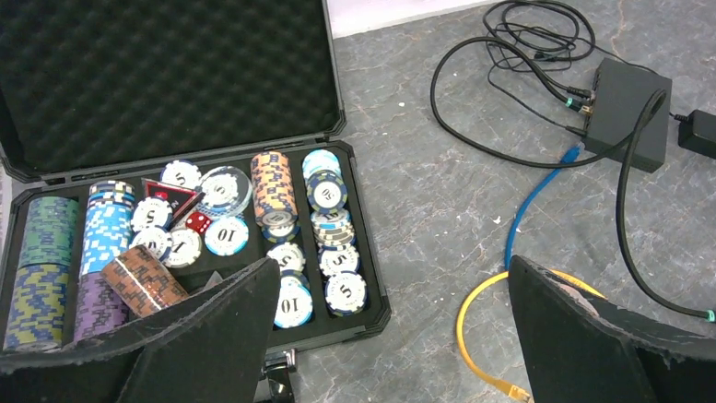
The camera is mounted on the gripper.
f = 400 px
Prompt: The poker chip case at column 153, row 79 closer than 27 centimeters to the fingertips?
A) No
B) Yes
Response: A

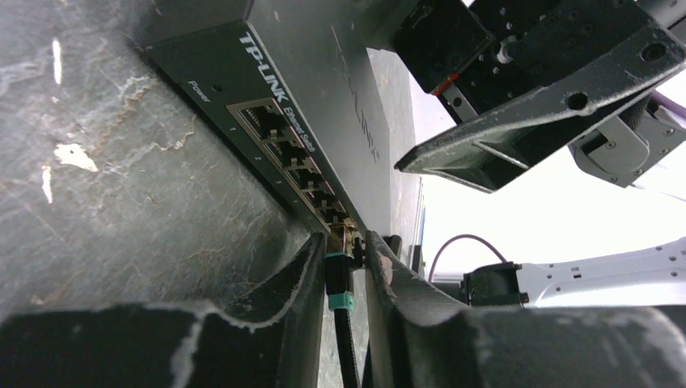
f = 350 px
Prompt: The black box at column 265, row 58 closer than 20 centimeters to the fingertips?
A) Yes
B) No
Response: A

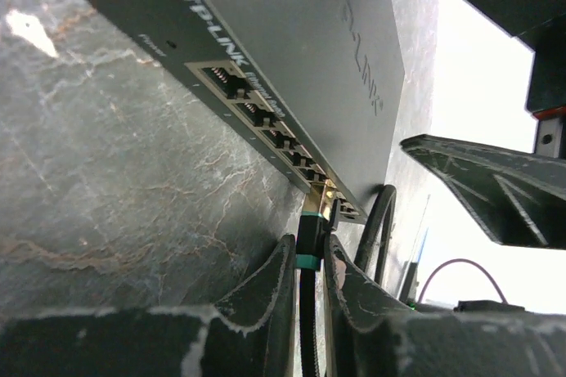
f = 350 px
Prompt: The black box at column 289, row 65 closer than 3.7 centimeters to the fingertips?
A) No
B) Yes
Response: A

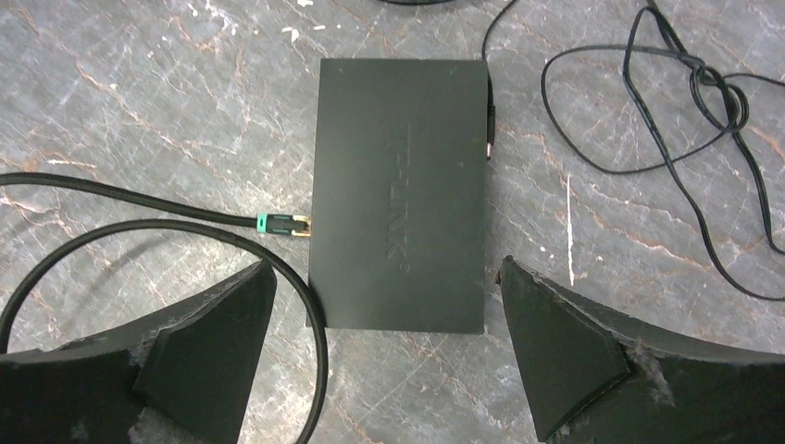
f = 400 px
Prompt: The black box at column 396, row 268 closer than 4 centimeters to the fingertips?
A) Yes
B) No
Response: B

